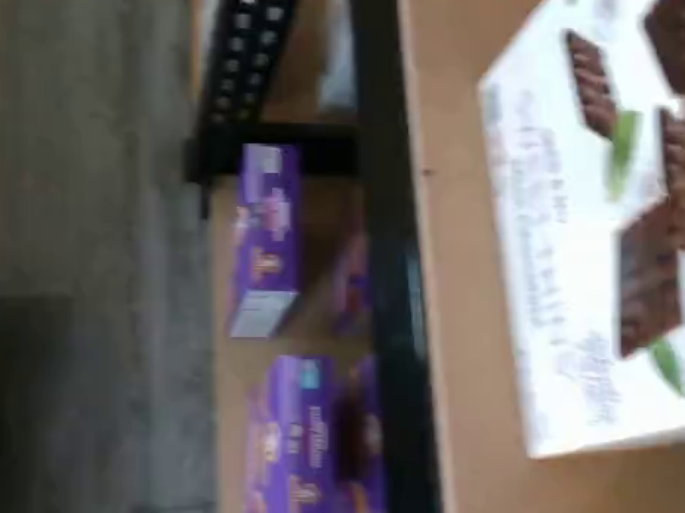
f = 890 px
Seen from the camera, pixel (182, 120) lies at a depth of 1.134 meters.
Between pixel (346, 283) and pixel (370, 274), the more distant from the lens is pixel (346, 283).
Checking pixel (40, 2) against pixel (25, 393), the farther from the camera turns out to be pixel (40, 2).
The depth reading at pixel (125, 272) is 1.052 meters.
